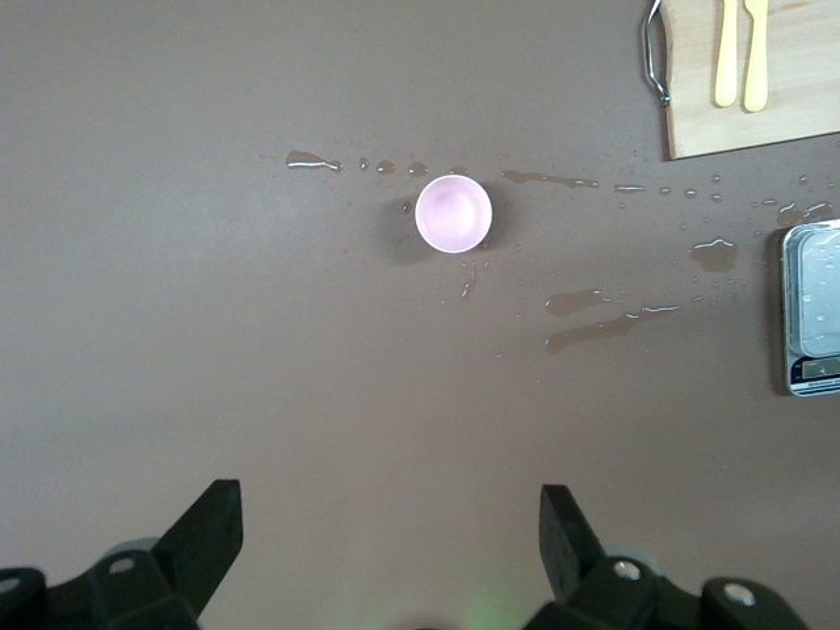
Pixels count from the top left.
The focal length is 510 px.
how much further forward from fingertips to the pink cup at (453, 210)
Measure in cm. around 37.1 centimetres
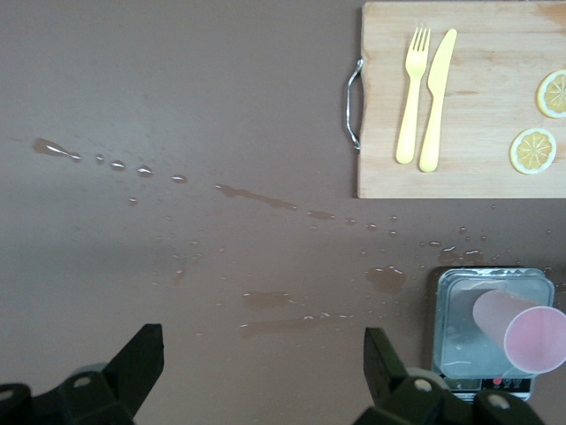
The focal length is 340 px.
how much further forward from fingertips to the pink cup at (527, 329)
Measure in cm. around 20.0 centimetres
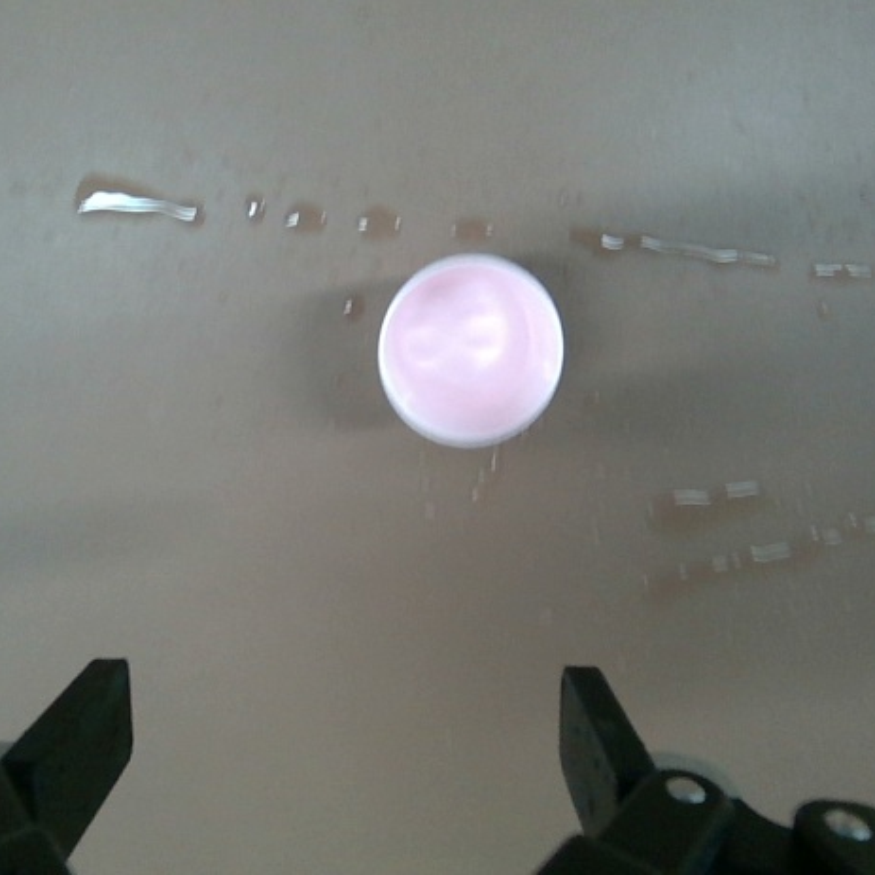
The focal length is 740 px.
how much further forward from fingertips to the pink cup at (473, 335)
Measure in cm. around 14.6 centimetres
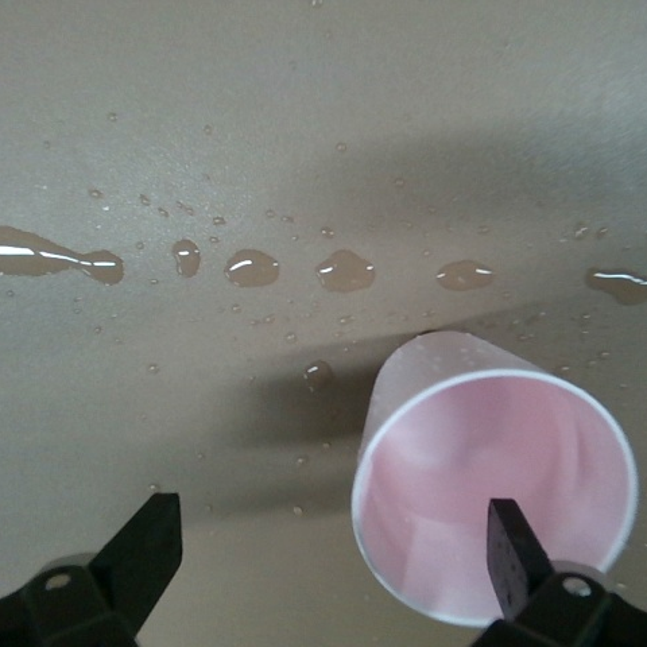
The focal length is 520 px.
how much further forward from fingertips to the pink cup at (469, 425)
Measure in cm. around 5.7 centimetres
